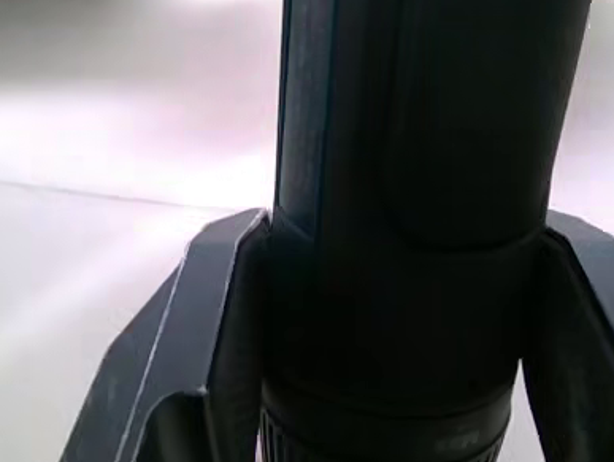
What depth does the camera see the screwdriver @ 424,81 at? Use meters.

Approximately 0.062 m.

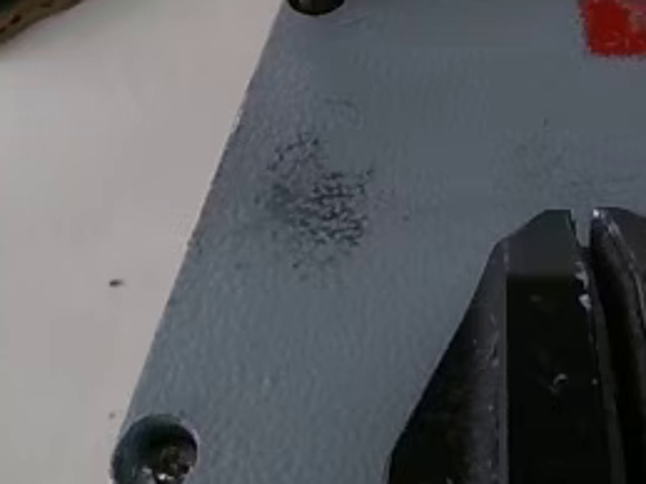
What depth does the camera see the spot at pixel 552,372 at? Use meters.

Approximately 0.070 m.

